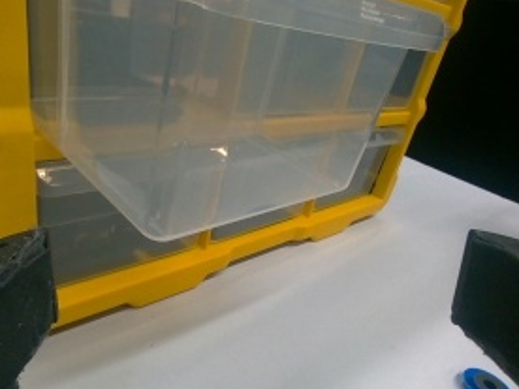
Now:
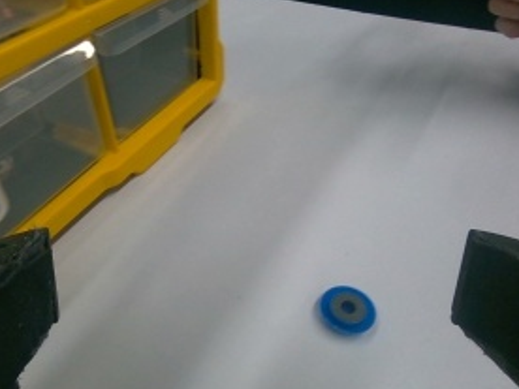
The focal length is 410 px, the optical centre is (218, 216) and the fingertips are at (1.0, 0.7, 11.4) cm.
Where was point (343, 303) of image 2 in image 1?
[484, 380]
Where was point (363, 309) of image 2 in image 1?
out of view
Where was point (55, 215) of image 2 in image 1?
[253, 241]
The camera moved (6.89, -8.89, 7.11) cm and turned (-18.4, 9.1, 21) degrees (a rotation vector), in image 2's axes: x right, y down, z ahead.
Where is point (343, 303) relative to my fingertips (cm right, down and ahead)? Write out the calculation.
In image 1: (484, 380)
Lens distortion: small
With the camera's turn undone = (484, 380) rotated by (18.4, -9.1, -21) degrees = (406, 155)
Parallax in y = 155 - 303 = -148 px
Pixels from centre = 155 - 216 = -61 px
Depth = (focal length * move down - pixels from centre * move ahead) / parallax = (410 * (-8.89) - (-61) * 7.11) / (-148) = (-3644.9 - (-433.71)) / (-148) = -3211.19 / (-148) = 21.7 cm
Right of the camera = (x - centre x) * depth / focal length = (343 - 218) * 21.7 / 410 = 6.6 cm
Down from the camera = (y - centre y) * depth / focal length = (303 - 216) * 21.7 / 410 = 4.6 cm
From the fingertips = (right, down, depth) - fingertips = (6.6, 4.6, 21.7) - (1.0, 0.7, 11.4) = (5.6, 3.9, 10.3) cm
Would closing now pinch that exact spot? no
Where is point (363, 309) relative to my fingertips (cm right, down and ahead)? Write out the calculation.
In image 1: out of view, so can't triangulate
Depth by eye ~ 21.6 cm
Right of the camera = (x - centre x) * depth / focal length = (363 - 218) * 21.6 / 410 = 7.6 cm
Down from the camera = (y - centre y) * depth / focal length = (309 - 216) * 21.6 / 410 = 4.9 cm
From the fingertips = (right, down, depth) - fingertips = (7.6, 4.9, 21.6) - (1.0, 0.7, 11.4) = (6.6, 4.2, 10.2) cm
Would closing now pinch that exact spot? no
